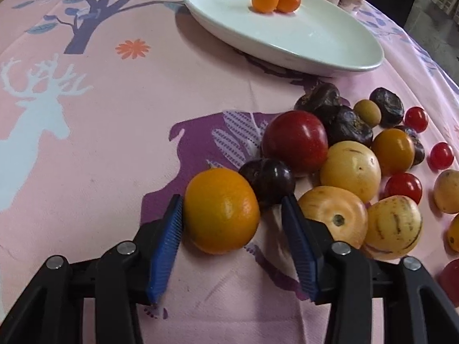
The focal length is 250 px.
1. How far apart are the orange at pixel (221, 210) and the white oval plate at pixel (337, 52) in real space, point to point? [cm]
26.1 centimeters
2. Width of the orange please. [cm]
3.4 centimeters
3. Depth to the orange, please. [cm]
10.2 centimeters
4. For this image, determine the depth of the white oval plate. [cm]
27.6 centimeters
